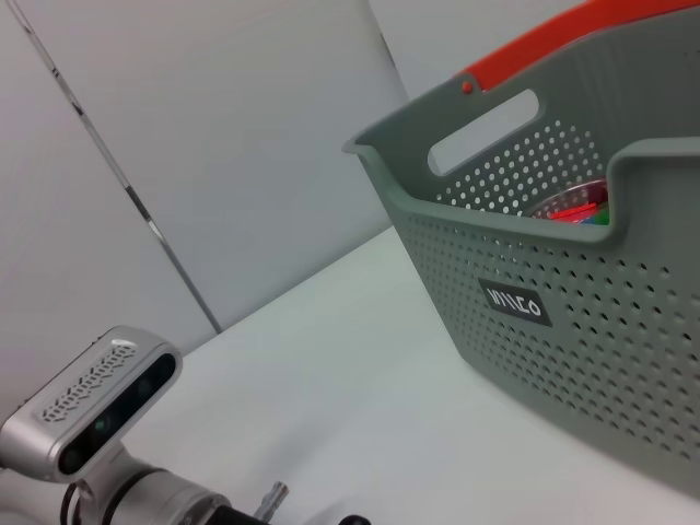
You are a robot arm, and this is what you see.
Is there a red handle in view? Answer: Yes
